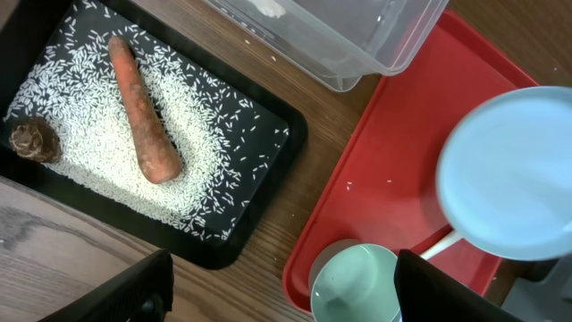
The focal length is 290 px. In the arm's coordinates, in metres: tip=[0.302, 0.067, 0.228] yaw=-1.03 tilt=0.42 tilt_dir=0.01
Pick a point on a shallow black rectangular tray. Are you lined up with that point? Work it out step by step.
Shallow black rectangular tray: pixel (37, 17)
Spot straight below the gripper: (238, 171)
Error right in the image ≈ -0.177 m
Error up in the image ≈ 0.142 m
Image right, in the arm's axes = (cos(yaw), sin(yaw)) = (cos(-1.03), sin(-1.03)) = (0.515, -0.857)
Image up, in the arm's axes = (-sin(yaw), cos(yaw)) = (0.857, 0.515)
Move = error right · image right + error up · image up = -0.177 · (0.515, -0.857) + 0.142 · (0.857, 0.515) = (0.031, 0.225) m
Goal = tip + move = (0.302, 0.067) + (0.031, 0.225) = (0.333, 0.292) m
Length of the move = √(0.031² + 0.225²) = 0.227 m
Lined up (within 0.02 m)? 0.227 ≥ 0.02, so no
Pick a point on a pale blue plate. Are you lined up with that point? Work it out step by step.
Pale blue plate: pixel (505, 160)
Spot straight below the gripper: (238, 171)
Error right in the image ≈ 0.293 m
Error up in the image ≈ 0.016 m
Image right, in the arm's axes = (cos(yaw), sin(yaw)) = (cos(-1.03), sin(-1.03)) = (0.515, -0.857)
Image up, in the arm's axes = (-sin(yaw), cos(yaw)) = (0.857, 0.515)
Move = error right · image right + error up · image up = 0.293 · (0.515, -0.857) + 0.016 · (0.857, 0.515) = (0.165, -0.243) m
Goal = tip + move = (0.302, 0.067) + (0.165, -0.243) = (0.467, -0.176) m
Length of the move = √(0.165² + (-0.243)²) = 0.294 m
Lined up (within 0.02 m)? 0.294 ≥ 0.02, so no
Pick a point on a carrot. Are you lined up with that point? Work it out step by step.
Carrot: pixel (157, 156)
Spot straight below the gripper: (238, 171)
Error right in the image ≈ -0.077 m
Error up in the image ≈ 0.021 m
Image right, in the arm's axes = (cos(yaw), sin(yaw)) = (cos(-1.03), sin(-1.03)) = (0.515, -0.857)
Image up, in the arm's axes = (-sin(yaw), cos(yaw)) = (0.857, 0.515)
Move = error right · image right + error up · image up = -0.077 · (0.515, -0.857) + 0.021 · (0.857, 0.515) = (-0.022, 0.077) m
Goal = tip + move = (0.302, 0.067) + (-0.022, 0.077) = (0.280, 0.144) m
Length of the move = √((-0.022)² + 0.077²) = 0.080 m
Lined up (within 0.02 m)? 0.080 ≥ 0.02, so no
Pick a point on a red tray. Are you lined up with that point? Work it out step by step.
Red tray: pixel (380, 210)
Spot straight below the gripper: (238, 171)
Error right in the image ≈ 0.181 m
Error up in the image ≈ -0.054 m
Image right, in the arm's axes = (cos(yaw), sin(yaw)) = (cos(-1.03), sin(-1.03)) = (0.515, -0.857)
Image up, in the arm's axes = (-sin(yaw), cos(yaw)) = (0.857, 0.515)
Move = error right · image right + error up · image up = 0.181 · (0.515, -0.857) + (-0.054) · (0.857, 0.515) = (0.047, -0.183) m
Goal = tip + move = (0.302, 0.067) + (0.047, -0.183) = (0.349, -0.116) m
Length of the move = √(0.047² + (-0.183)²) = 0.189 m
Lined up (within 0.02 m)? 0.189 ≥ 0.02, so no
